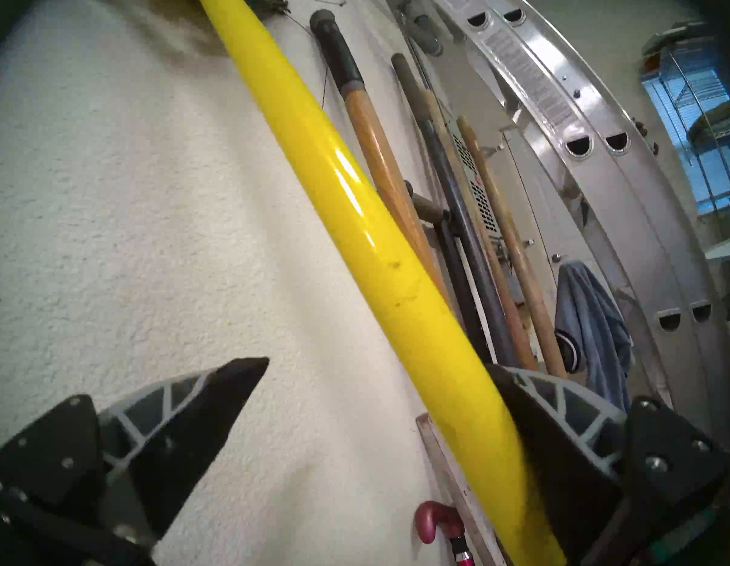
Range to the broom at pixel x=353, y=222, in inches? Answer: The estimated depth of the broom at pixel x=353, y=222 from the camera is 4.0 inches.
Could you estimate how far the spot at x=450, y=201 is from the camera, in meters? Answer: The range from the camera to the spot at x=450, y=201 is 0.539 meters.
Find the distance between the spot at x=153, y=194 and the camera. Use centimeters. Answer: The range from the camera to the spot at x=153, y=194 is 16.7 centimeters.
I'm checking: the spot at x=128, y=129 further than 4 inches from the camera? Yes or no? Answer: yes
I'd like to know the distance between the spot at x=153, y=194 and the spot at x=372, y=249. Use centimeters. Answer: The vector from the spot at x=153, y=194 to the spot at x=372, y=249 has a length of 15.6 centimeters.
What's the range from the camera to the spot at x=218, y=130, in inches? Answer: Measured from the camera, the spot at x=218, y=130 is 8.7 inches away.
